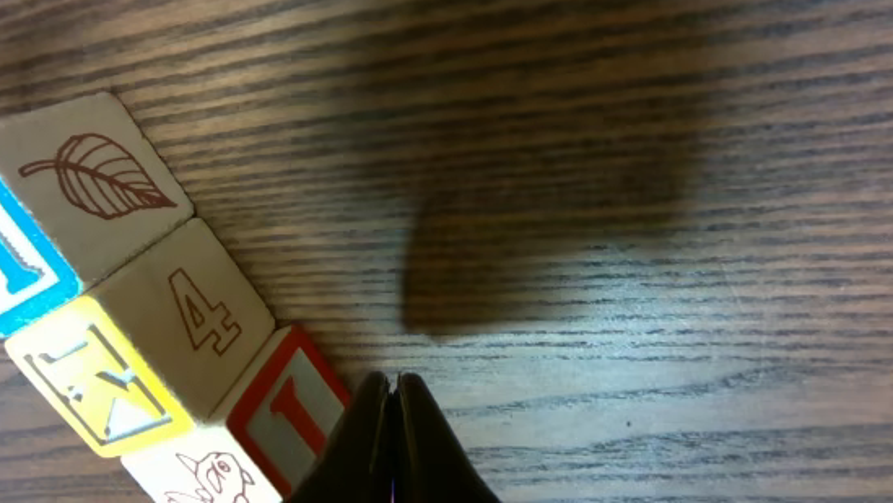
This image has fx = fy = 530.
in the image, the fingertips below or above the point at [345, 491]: above
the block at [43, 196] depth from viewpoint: 83 millimeters
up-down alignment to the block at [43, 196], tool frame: up 38 millimeters
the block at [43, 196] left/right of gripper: left
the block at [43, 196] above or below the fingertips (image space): above
